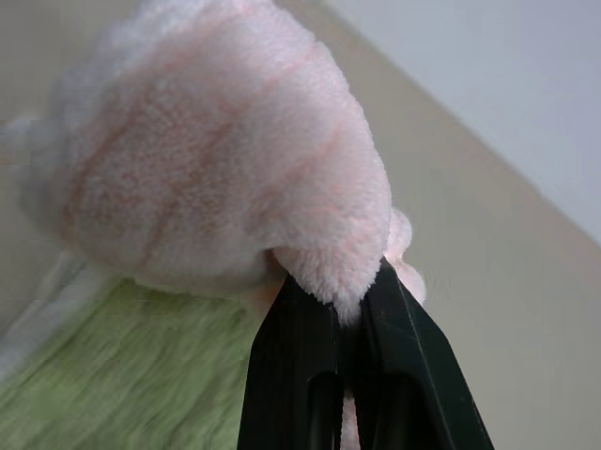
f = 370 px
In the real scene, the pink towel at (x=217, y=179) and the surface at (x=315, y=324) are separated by 29 mm, point to point.
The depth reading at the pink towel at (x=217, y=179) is 62 mm.
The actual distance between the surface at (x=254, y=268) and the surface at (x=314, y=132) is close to 27 mm.
